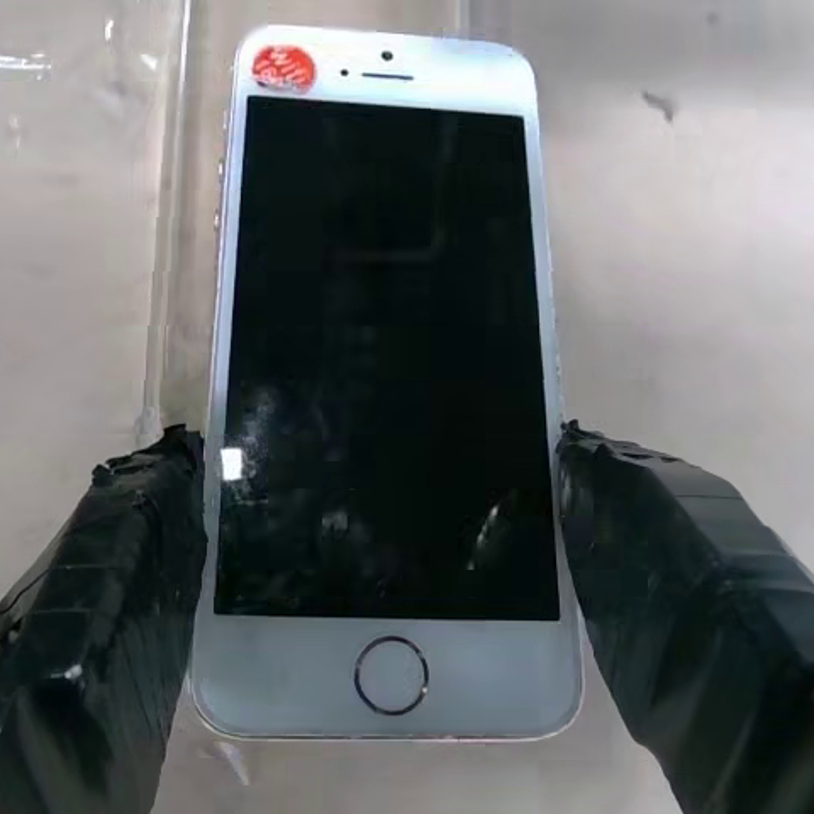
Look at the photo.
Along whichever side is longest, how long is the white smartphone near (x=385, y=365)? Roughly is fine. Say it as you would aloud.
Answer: One hundred fifteen millimetres
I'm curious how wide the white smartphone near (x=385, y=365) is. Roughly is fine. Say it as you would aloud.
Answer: Fifty-five millimetres
